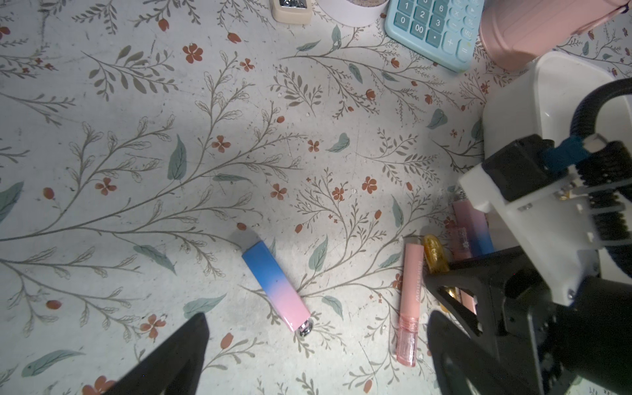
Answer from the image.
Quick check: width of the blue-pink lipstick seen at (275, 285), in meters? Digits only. 0.020
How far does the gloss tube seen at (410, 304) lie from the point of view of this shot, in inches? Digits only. 8.2
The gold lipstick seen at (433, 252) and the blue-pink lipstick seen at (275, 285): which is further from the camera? gold lipstick
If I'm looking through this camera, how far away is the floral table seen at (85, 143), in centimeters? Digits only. 16.4
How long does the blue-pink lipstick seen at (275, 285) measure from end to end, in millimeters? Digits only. 80
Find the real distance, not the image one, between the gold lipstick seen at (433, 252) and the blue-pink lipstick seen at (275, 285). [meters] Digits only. 0.155
